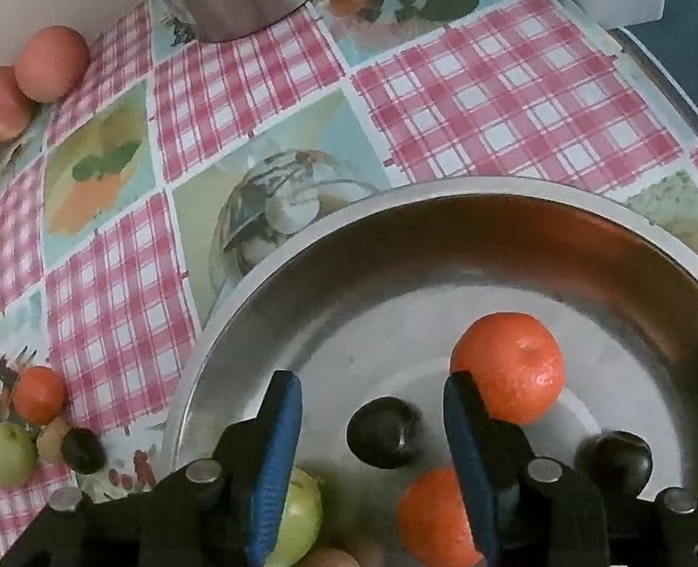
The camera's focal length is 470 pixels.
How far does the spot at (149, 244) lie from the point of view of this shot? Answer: 25.0 centimetres
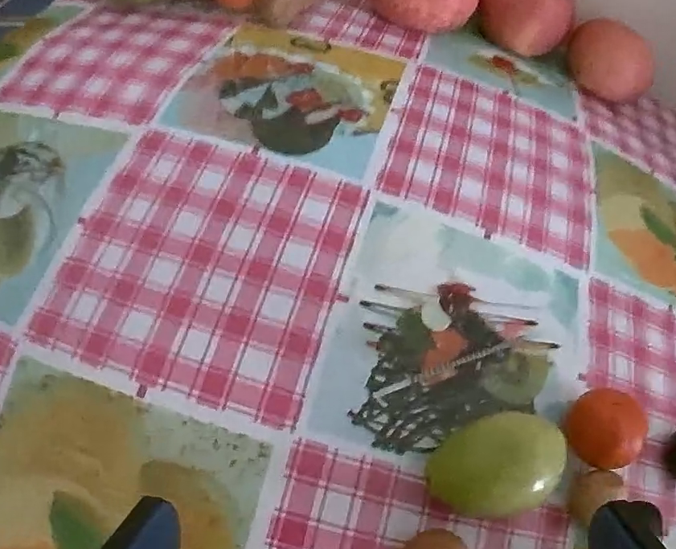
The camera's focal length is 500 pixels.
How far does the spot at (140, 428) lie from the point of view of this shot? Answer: 16.8 centimetres
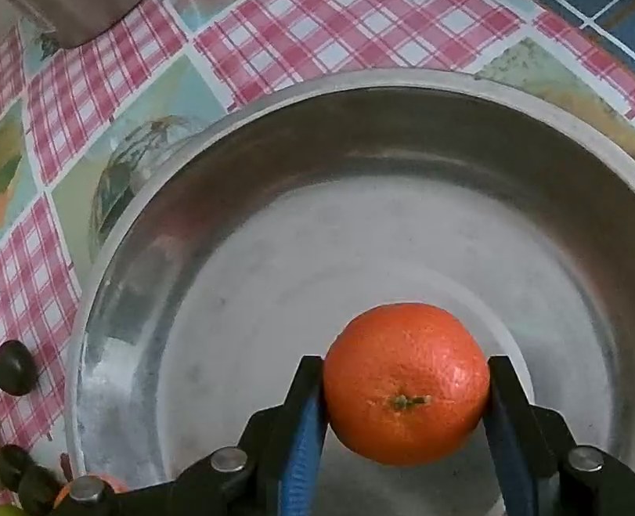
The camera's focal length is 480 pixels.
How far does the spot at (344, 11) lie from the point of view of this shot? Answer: 21.0 centimetres
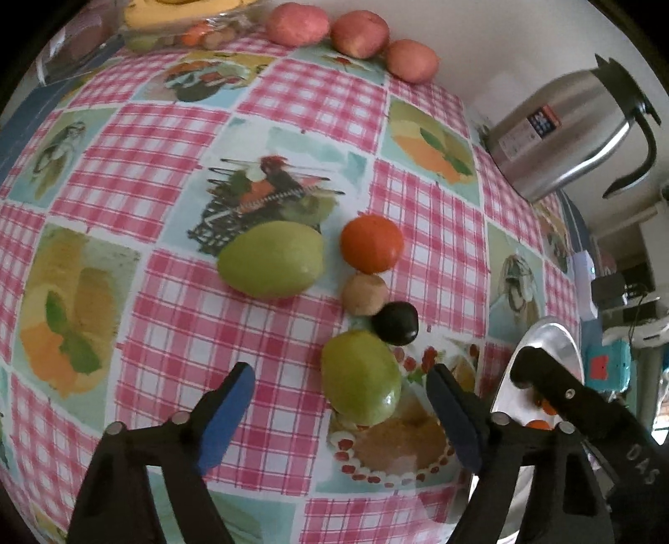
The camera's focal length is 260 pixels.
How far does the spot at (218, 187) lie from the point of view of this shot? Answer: 14.2 centimetres
